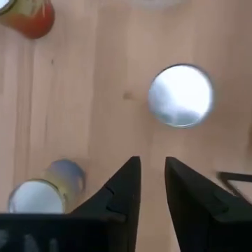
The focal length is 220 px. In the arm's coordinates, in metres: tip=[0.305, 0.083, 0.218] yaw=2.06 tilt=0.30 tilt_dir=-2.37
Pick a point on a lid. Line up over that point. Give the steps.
Lid: at (181, 94)
Spot straight below the gripper: (151, 127)
Gap right in the image ≈ 0.029 m
Gap up in the image ≈ 0.042 m
Image right, in the arm's axes = (cos(yaw), sin(yaw)) = (cos(2.06), sin(2.06)) = (-0.470, 0.883)
Image up, in the arm's axes = (-sin(yaw), cos(yaw)) = (-0.883, -0.470)
Move = gap right * image right + gap up * image up = 0.029 * (-0.470, 0.883) + 0.042 * (-0.883, -0.470) = (-0.051, 0.006) m
New position = tip + move = (0.305, 0.083) + (-0.051, 0.006) = (0.254, 0.089) m
Distance to move = sqrt((-0.051)^2 + 0.006^2) = 0.051 m
Lined up to begin with (within 0.02 m)? 0.051 >= 0.02, so no
